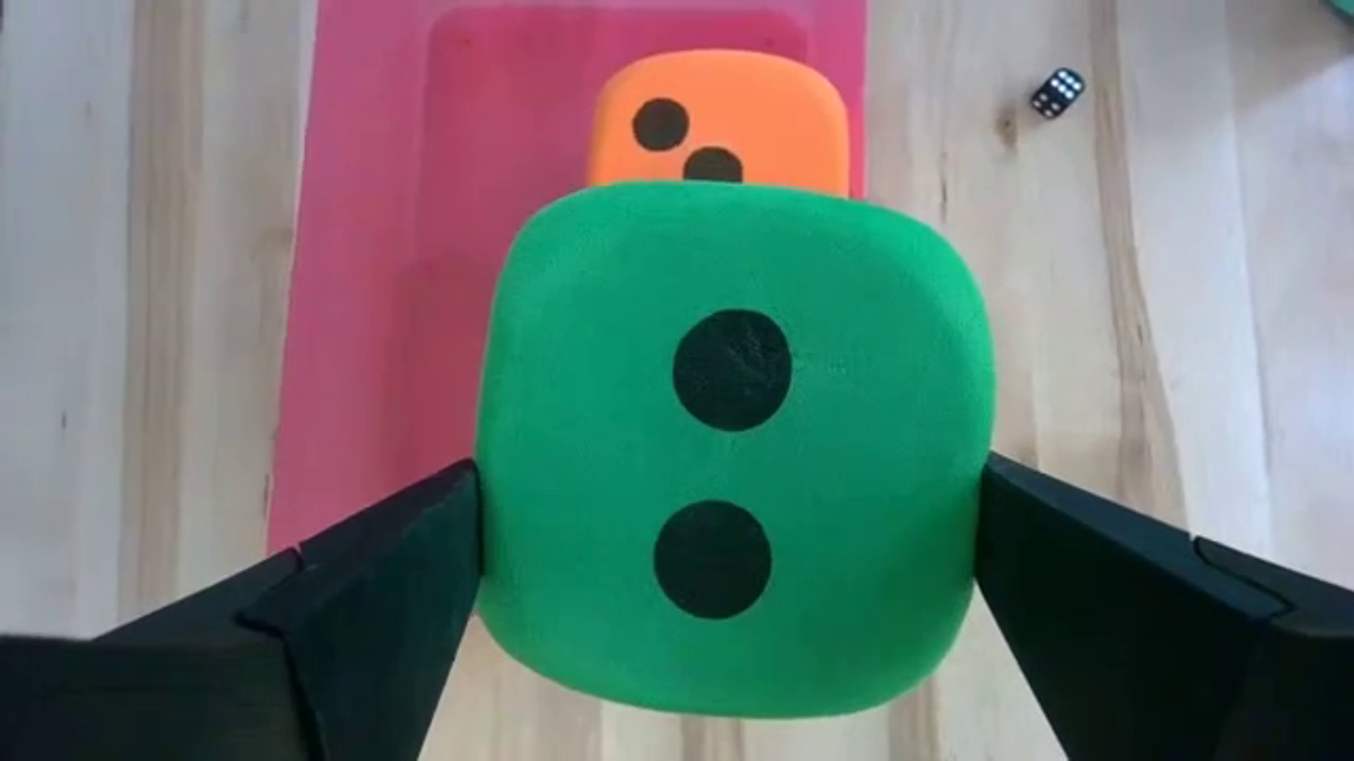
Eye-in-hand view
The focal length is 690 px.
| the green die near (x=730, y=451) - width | 7.1cm. |
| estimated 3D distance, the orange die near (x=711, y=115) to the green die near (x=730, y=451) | 14.1cm. |
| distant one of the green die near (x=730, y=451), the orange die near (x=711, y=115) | The orange die. |
